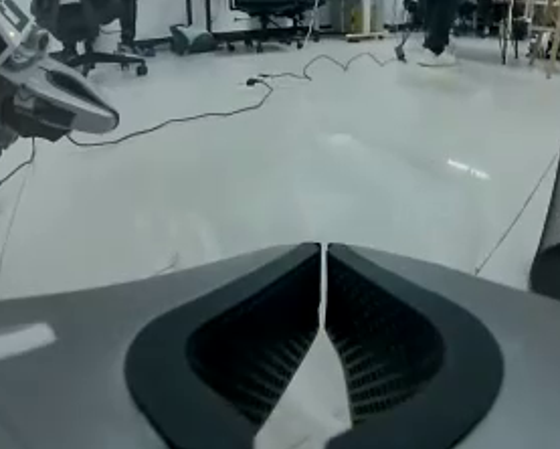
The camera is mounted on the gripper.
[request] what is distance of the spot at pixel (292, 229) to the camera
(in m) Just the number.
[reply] 0.50
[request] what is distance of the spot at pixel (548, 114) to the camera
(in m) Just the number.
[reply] 0.76
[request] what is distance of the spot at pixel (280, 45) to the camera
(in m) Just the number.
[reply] 2.53
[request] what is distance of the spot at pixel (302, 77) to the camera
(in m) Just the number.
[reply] 1.38
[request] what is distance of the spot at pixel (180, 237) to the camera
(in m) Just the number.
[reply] 0.51
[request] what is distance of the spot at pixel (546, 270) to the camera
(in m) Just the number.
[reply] 0.32
